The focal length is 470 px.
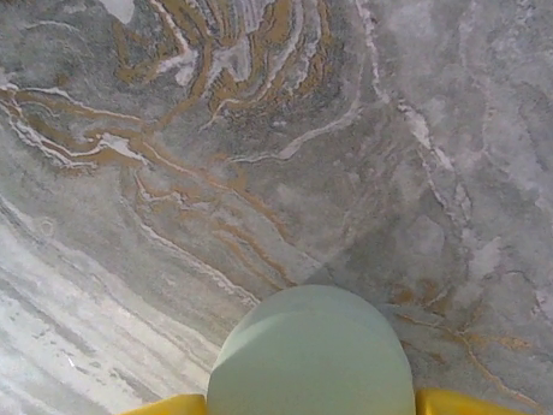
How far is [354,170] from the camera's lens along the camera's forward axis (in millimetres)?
102

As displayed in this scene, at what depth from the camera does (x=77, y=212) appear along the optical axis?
113 mm

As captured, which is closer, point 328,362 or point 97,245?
point 328,362

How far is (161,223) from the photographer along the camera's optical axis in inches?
4.34

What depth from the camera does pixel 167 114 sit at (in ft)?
0.350

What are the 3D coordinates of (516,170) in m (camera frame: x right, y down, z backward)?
(0.050, -0.008, -0.096)

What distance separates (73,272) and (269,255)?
48 mm

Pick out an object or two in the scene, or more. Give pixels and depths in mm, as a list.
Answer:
- grey marble table (546, 128): 94 mm
- pale mint oval plastic case (311, 368): 83 mm

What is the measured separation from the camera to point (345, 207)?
10.3cm

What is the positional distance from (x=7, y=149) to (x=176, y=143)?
0.041 m

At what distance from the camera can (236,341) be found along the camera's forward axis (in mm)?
88

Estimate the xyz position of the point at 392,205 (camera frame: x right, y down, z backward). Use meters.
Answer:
(0.025, 0.000, -0.101)

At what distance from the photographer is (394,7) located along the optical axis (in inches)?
3.78

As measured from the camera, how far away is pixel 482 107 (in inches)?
3.77

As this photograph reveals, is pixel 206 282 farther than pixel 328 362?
Yes

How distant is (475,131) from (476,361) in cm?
5.2

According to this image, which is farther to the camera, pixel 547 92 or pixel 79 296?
pixel 79 296
